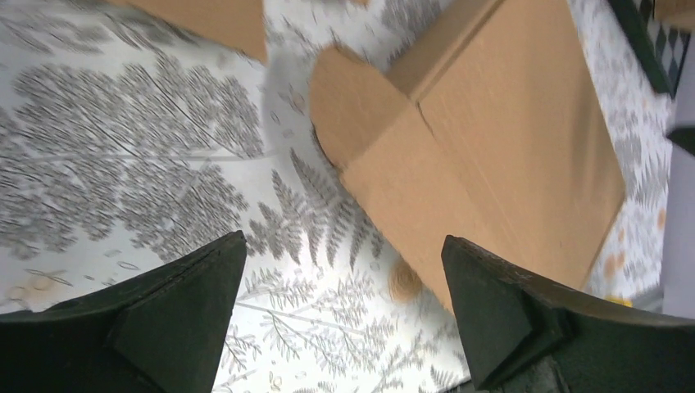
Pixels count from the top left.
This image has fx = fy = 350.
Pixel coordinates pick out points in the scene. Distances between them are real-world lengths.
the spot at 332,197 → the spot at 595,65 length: 408 mm
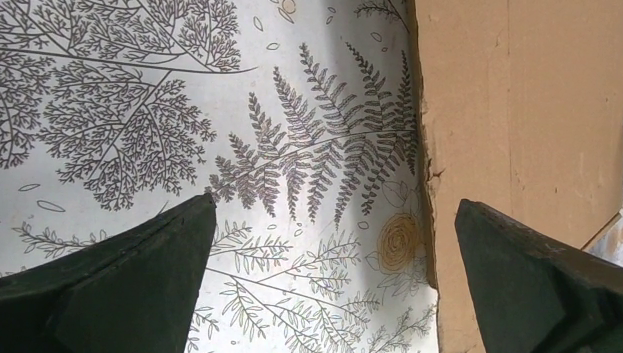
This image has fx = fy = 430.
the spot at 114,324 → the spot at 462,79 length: 172 mm
